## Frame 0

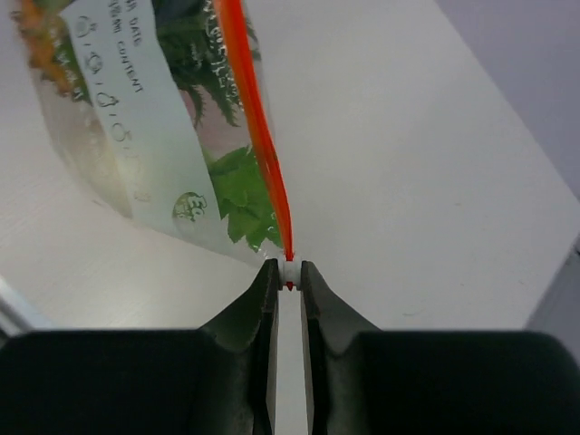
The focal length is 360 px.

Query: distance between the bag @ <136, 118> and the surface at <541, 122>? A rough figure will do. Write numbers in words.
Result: Six hundred sixty-four millimetres
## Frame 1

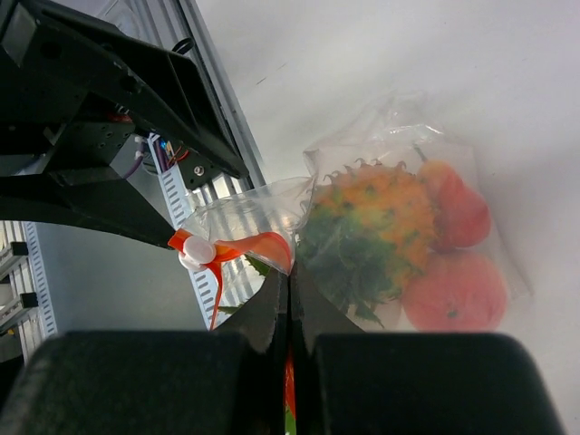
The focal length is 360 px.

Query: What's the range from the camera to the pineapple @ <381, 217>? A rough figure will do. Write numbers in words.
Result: Three hundred seventy-three millimetres
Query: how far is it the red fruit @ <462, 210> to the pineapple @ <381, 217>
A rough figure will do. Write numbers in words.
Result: Eighty millimetres
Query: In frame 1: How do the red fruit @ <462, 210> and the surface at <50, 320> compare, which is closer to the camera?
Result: The red fruit @ <462, 210>
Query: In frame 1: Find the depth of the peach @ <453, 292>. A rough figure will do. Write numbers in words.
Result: Three hundred forty-eight millimetres
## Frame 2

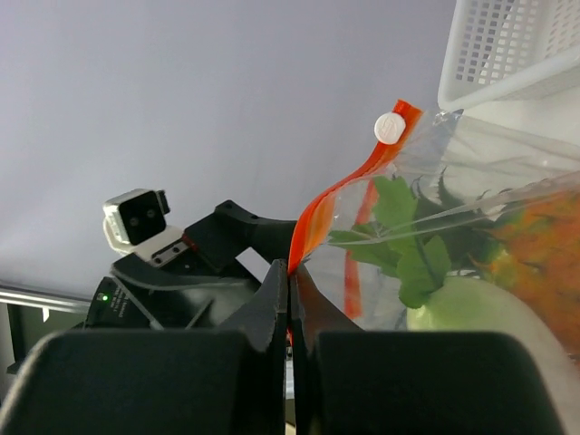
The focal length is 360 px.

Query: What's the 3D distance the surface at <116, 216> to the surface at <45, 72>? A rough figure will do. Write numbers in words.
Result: Four hundred forty-six millimetres
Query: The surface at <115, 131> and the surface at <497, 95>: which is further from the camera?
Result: The surface at <115, 131>
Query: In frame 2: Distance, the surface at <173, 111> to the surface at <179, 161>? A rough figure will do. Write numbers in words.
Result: Eighty-nine millimetres
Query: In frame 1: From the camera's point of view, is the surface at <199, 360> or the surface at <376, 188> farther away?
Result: The surface at <376, 188>
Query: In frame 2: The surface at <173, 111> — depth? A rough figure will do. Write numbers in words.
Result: Six hundred eight millimetres
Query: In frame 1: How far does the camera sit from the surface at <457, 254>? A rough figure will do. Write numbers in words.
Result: Three hundred fifty-three millimetres
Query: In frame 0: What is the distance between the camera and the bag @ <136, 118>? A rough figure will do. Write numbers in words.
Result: One hundred fifty-five millimetres
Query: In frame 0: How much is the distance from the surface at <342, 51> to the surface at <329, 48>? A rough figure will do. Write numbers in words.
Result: Twenty millimetres
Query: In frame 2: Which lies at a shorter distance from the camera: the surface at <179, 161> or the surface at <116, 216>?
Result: The surface at <116, 216>
